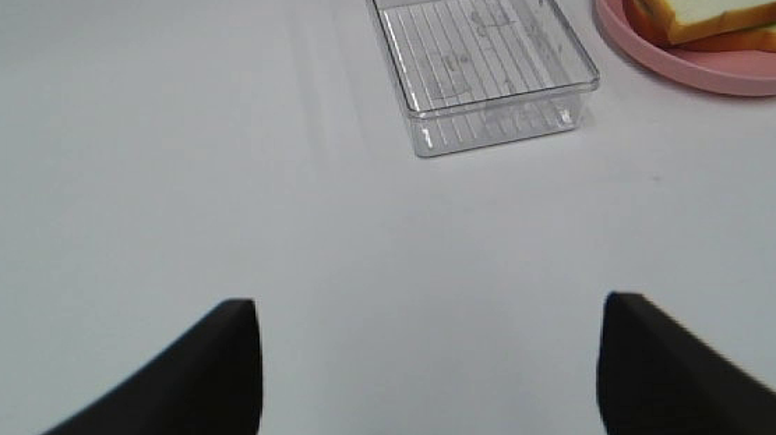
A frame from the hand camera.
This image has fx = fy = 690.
<question>Give the along-axis distance from the fingertip plane to the plate at pixel x=680, y=66. Don't use digits.</question>
<answer>Sixteen inches.</answer>
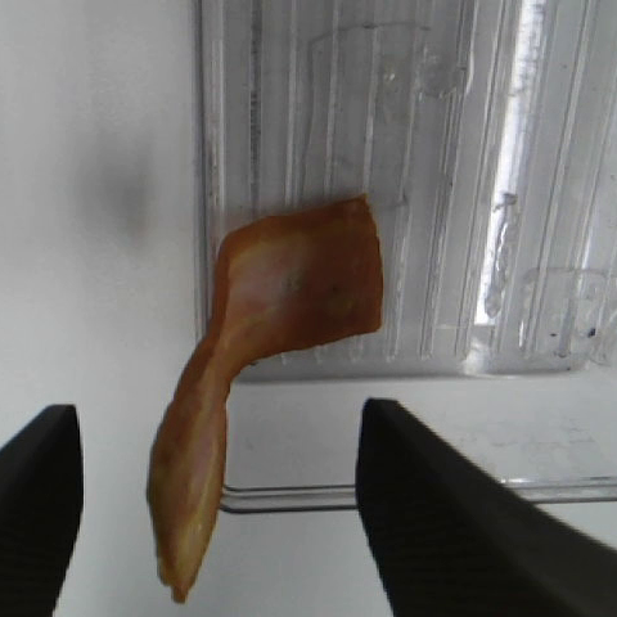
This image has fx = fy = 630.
<question>Give the along-axis distance from the fingertip plane to the bacon strip at pixel x=284, y=296. Don't use digits.</question>
<answer>Three inches.</answer>
